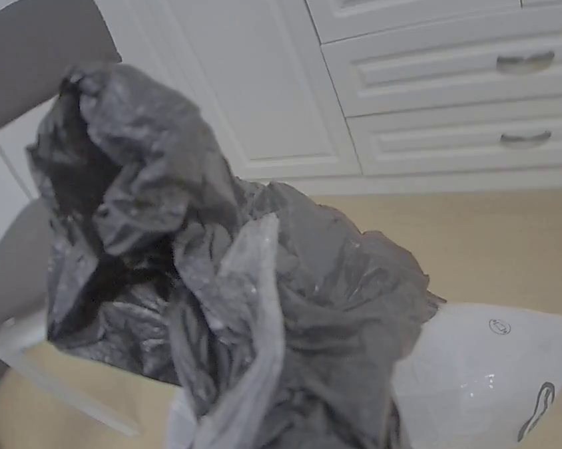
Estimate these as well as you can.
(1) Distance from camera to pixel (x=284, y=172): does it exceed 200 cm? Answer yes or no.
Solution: No.
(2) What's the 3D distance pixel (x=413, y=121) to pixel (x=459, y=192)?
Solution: 24.5 cm or so.
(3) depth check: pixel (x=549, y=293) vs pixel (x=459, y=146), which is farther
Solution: Pixel (x=459, y=146), it's more distant.
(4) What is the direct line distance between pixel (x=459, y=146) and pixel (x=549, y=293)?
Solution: Somewhere around 36.5 cm.
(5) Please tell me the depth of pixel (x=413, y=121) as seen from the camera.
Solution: 71.0 cm or so.
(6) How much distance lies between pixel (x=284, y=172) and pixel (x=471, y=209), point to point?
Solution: Roughly 52.1 cm.
